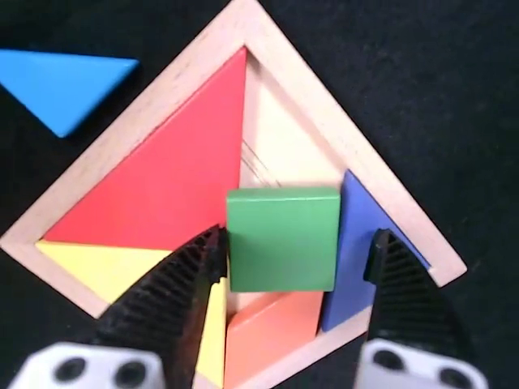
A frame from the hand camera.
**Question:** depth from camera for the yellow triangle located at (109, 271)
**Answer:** 5.5in.

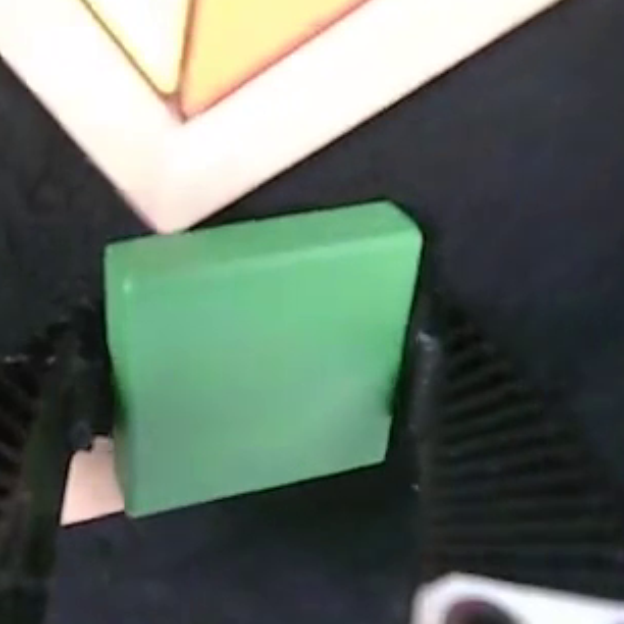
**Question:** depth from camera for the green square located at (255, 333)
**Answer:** 4.4in.

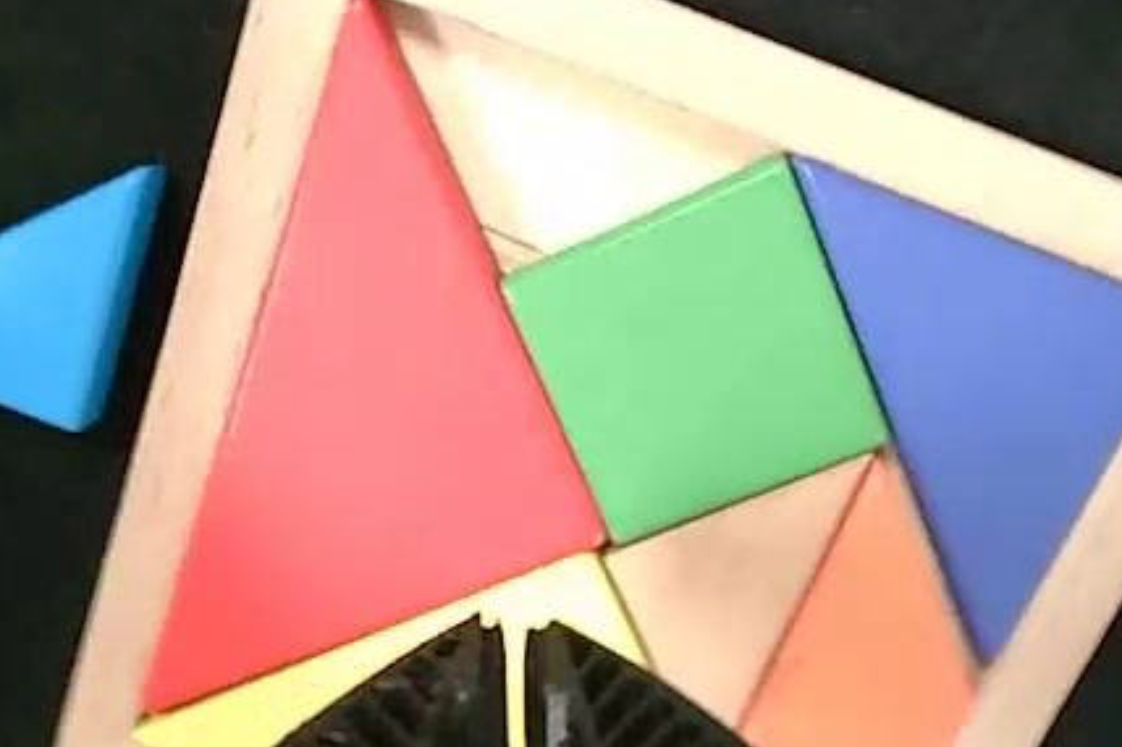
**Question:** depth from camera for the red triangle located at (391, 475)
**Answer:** 5.8in.

